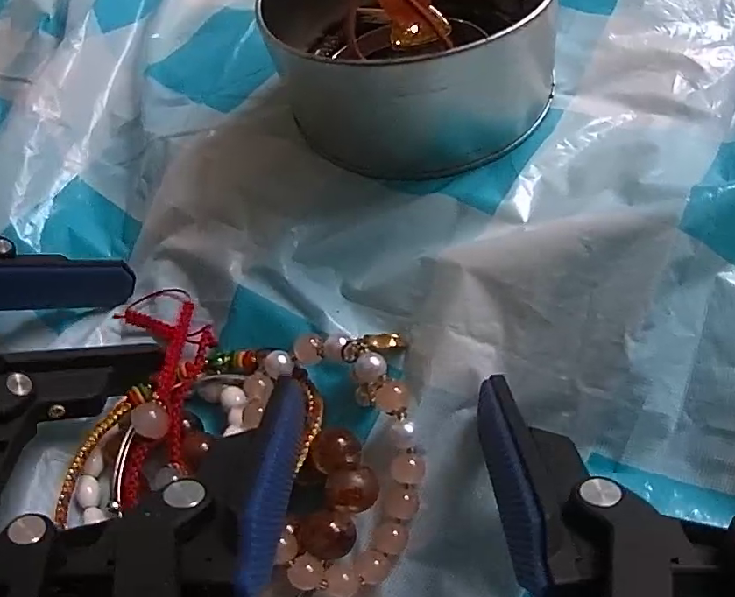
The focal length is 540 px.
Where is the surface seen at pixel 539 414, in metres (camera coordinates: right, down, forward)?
(0.038, 0.027, 0.116)

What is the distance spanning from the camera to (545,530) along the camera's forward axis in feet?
0.238

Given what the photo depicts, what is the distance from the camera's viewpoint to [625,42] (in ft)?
0.555

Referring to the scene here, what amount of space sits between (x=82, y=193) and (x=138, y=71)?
0.063m

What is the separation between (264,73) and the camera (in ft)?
0.667

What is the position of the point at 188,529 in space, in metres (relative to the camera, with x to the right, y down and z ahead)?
(-0.027, 0.035, 0.073)

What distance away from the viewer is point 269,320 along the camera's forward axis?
15.2 centimetres

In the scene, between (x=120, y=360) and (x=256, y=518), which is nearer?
(x=256, y=518)

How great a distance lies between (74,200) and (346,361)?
14.2cm

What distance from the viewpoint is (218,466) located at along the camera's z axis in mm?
90

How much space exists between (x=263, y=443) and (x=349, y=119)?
3.87 inches

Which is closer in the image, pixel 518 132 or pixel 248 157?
pixel 518 132

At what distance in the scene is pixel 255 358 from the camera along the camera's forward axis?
145 millimetres

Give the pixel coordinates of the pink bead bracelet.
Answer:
(389, 462)

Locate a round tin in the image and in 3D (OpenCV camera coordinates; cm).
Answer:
(415, 110), at (1.3, -5.2, 14.3)

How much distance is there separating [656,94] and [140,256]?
0.617 feet

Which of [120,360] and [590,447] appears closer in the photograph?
[590,447]

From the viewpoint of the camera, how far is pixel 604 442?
0.357 ft

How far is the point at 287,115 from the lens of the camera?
192 millimetres
